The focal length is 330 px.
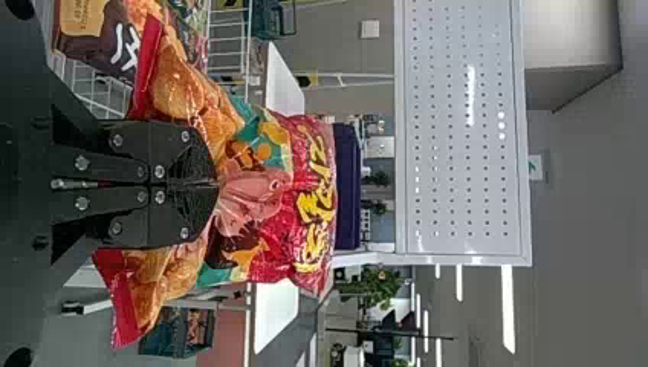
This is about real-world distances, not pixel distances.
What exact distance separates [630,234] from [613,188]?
30.2 centimetres

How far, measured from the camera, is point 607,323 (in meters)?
2.12

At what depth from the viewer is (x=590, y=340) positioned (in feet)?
7.46

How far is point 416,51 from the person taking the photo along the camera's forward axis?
20.74 inches

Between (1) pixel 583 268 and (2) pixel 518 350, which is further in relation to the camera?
(2) pixel 518 350

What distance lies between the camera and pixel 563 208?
261.4 cm

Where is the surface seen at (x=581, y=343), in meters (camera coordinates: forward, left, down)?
(2.360, -1.811, 1.157)

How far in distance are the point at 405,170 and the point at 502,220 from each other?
0.16 metres

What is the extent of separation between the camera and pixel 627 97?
1.98 m

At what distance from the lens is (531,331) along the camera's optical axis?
10.160 ft

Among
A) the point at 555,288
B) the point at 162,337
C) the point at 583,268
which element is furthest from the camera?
the point at 555,288

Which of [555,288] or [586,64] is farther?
[555,288]

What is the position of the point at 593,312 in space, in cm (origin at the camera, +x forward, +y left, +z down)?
(224.2, -180.4, 89.1)

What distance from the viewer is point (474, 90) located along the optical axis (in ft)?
1.67

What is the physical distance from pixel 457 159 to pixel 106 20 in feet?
1.54

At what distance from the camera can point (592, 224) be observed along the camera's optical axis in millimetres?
2270

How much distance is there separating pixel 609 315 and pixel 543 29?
1.87 m

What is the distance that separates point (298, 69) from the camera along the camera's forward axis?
7.793 ft

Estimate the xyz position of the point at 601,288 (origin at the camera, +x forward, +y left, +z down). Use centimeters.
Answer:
(216.7, -179.5, 70.0)

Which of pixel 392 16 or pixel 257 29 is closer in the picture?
pixel 257 29

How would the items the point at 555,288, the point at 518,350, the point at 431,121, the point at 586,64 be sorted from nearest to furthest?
the point at 431,121 → the point at 586,64 → the point at 555,288 → the point at 518,350

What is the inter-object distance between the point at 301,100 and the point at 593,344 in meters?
2.52

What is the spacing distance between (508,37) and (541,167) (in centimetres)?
286.0
